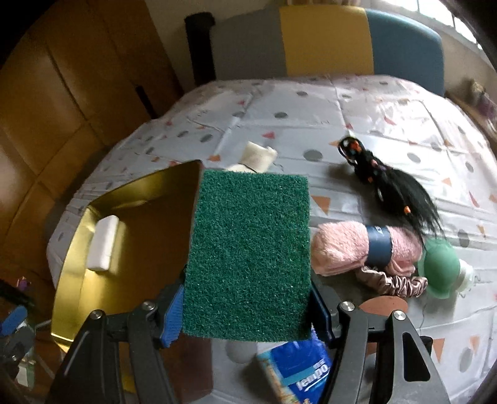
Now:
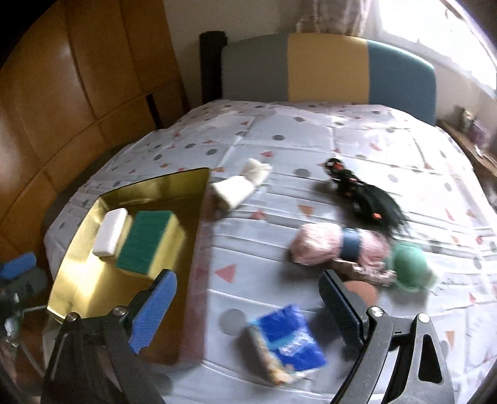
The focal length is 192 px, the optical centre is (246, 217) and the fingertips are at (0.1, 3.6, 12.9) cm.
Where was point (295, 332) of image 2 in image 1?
[313, 364]
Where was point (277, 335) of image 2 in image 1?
[292, 368]
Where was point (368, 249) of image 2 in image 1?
[398, 254]
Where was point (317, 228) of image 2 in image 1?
[339, 231]
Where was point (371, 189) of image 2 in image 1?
[398, 175]
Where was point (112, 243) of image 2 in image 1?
[106, 256]
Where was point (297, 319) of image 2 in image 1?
[316, 350]
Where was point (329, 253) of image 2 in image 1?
[355, 262]
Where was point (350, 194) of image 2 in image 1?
[372, 179]
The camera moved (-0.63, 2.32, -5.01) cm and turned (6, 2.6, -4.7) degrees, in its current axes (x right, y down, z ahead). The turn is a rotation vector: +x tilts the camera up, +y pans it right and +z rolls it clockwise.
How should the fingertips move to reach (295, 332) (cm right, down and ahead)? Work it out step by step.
Match in image 1: (313, 364)
Lens distortion: too large to triangulate
Estimated depth ≈ 14.7 cm
Right of the camera ≈ 4.4 cm
Down from the camera ≈ 10.5 cm
Offset = (right, down, depth) - fingertips = (4.4, 10.5, 14.7) - (0.1, 3.6, 12.9) = (4.3, 6.9, 1.8) cm
Is that point where the fingertips would close? no
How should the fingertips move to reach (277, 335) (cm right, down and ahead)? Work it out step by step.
Match in image 1: (292, 368)
Lens distortion: too large to triangulate
Estimated depth ≈ 14.8 cm
Right of the camera ≈ 2.8 cm
Down from the camera ≈ 10.7 cm
Offset = (right, down, depth) - fingertips = (2.8, 10.7, 14.8) - (0.1, 3.6, 12.9) = (2.7, 7.1, 1.9) cm
Is that point where the fingertips would close? no
